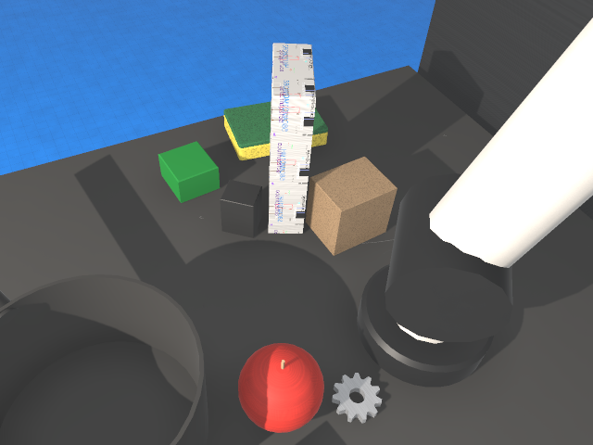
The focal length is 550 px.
Question: What distance separates the block at (x=189, y=171) from the camera?
Answer: 594 mm

Question: Give the depth of the box at (x=349, y=204) relative to the camera.
Answer: 526 mm

Question: For this image, determine the depth of the spot at pixel (x=308, y=123).
Answer: 479 mm

Question: From this vantage point, how far off is the spot at pixel (x=183, y=186)?
Answer: 592 mm

Question: How far does the gear at (x=351, y=406) lie from the point of view of this shot?
Answer: 453 mm

Question: Which one's nearer, the spot at pixel (x=13, y=304) or the spot at pixel (x=462, y=1)?
Answer: The spot at pixel (x=13, y=304)

Question: Could you estimate how far the spot at pixel (x=459, y=206) is from the camera?
Answer: 375 mm

